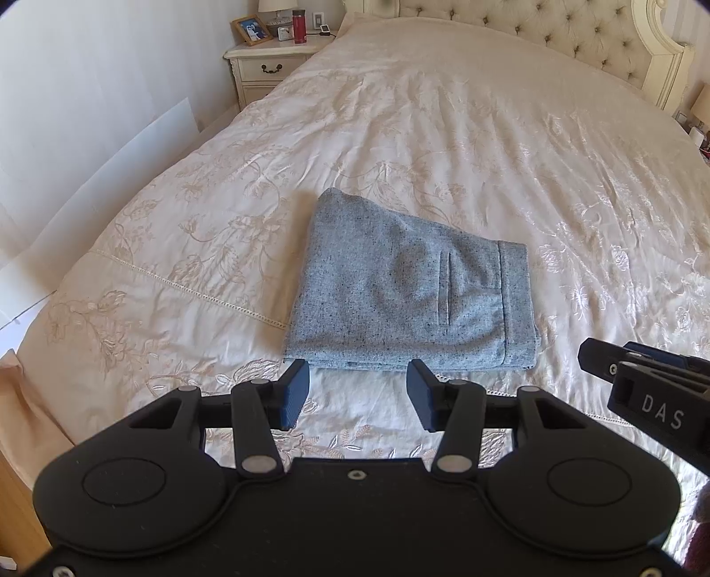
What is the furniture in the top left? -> It is a pale nightstand with a drawer.
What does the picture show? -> A black robot gripper is over a bed with a cream floral bedspread, where a folded grey cloth item lies, with a pale nightstand in the background.
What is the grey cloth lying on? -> The grey cloth is lying on the cream bedspread.
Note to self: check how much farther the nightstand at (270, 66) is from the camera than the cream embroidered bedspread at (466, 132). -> 73.4cm
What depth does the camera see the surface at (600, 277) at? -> 44.0cm
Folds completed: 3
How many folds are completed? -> 3 folds are completed.
